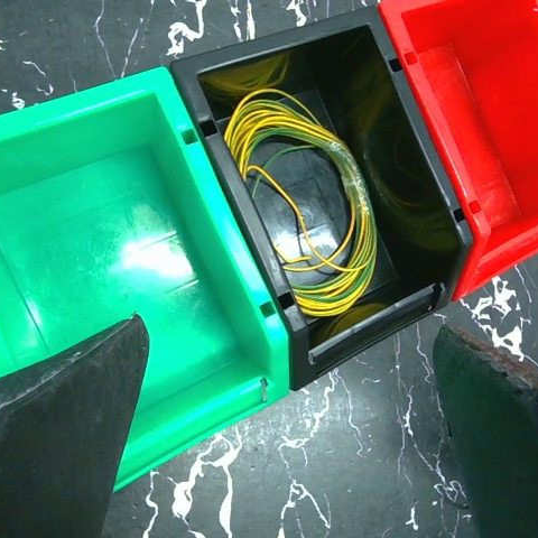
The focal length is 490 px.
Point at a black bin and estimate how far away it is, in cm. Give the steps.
Location: (327, 61)
Edges: (276, 33), (390, 333)
Size in pixels = sqrt((390 - 276)^2 + (333 - 33)^2) = 321 px
Real size: about 17.9 cm
Distance from the camera = focal length * real size / size in pixels = 490 * 17.9 / 321 = 27.3 cm
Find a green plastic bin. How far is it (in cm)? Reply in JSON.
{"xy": [63, 196], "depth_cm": 27.6}
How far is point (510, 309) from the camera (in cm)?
37.1
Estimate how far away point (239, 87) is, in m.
0.265
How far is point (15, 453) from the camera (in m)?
0.081
